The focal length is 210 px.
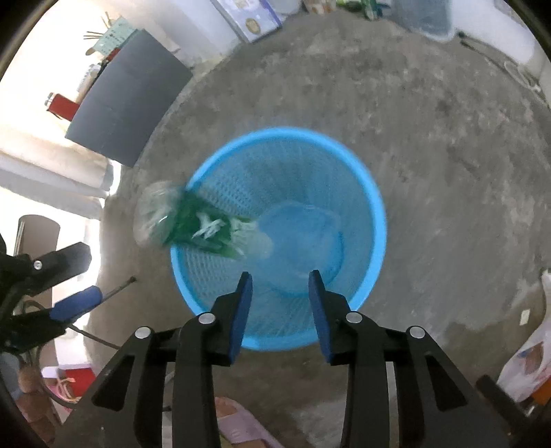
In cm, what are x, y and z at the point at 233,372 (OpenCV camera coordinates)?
(-12.5, 37.6, 44.0)

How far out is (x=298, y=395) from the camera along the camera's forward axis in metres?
0.378

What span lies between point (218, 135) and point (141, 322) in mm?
704

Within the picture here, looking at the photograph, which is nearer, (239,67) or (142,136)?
(239,67)

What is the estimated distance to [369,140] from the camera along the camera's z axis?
428 millimetres

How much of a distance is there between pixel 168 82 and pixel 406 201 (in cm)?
102.7

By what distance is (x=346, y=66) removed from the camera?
1.599 ft

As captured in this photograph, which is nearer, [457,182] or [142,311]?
[457,182]

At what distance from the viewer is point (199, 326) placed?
6.8 cm

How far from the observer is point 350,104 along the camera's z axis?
0.461m

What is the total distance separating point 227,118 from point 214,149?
0.121 metres

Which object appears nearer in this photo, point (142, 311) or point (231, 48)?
point (142, 311)

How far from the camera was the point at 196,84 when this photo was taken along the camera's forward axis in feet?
2.414

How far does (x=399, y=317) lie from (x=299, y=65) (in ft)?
2.497

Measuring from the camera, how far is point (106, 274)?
72.1cm

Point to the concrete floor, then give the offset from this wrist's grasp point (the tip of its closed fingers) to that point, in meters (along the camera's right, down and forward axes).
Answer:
[448, 138], offset (0.396, -0.247, 0.225)

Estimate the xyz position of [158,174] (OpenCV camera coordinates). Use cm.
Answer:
(-46.1, -19.5, 67.7)

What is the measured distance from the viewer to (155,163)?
70.1cm
